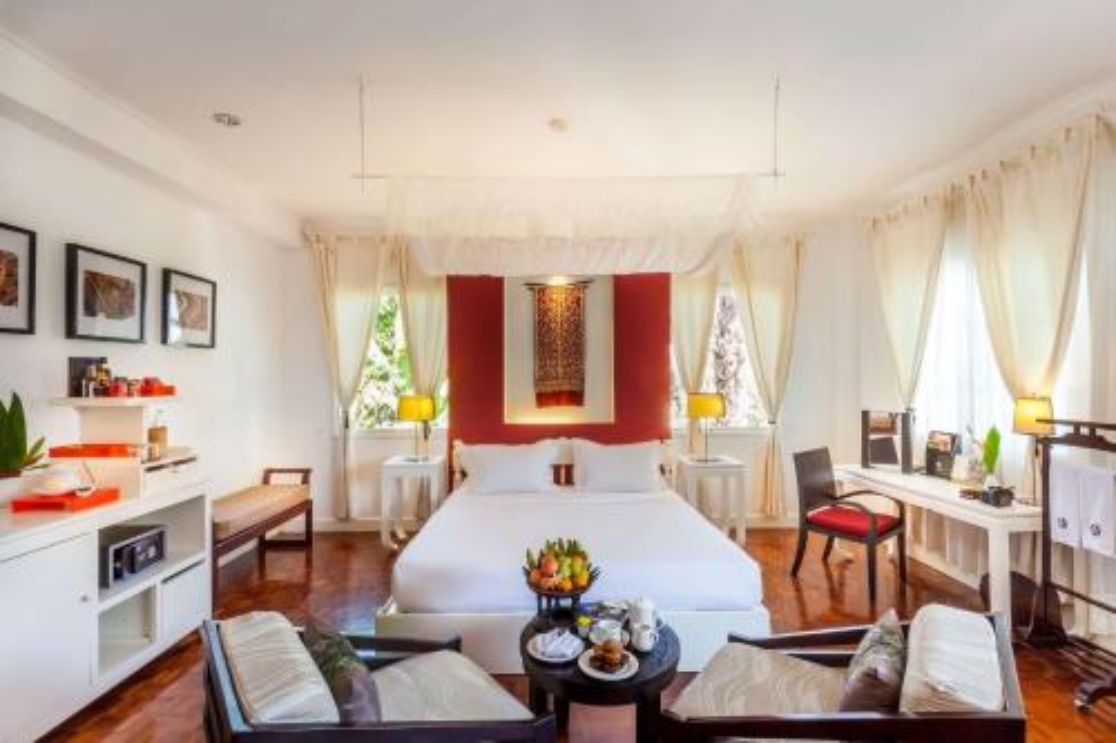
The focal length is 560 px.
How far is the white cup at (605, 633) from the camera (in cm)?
200.4
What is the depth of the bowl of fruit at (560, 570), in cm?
233.4
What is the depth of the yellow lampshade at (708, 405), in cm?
477.3
